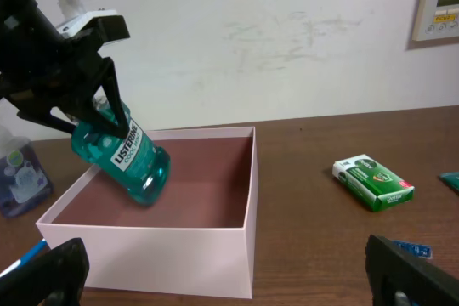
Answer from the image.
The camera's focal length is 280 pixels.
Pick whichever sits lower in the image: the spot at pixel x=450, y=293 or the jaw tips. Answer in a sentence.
In the image, the spot at pixel x=450, y=293 appears lower than the jaw tips.
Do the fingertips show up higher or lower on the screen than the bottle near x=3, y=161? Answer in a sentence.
In the photo, the fingertips appear lower than the bottle near x=3, y=161.
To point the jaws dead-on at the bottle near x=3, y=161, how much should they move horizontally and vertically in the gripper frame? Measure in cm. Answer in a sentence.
Shift 31.1cm to the left and 10.3cm down.
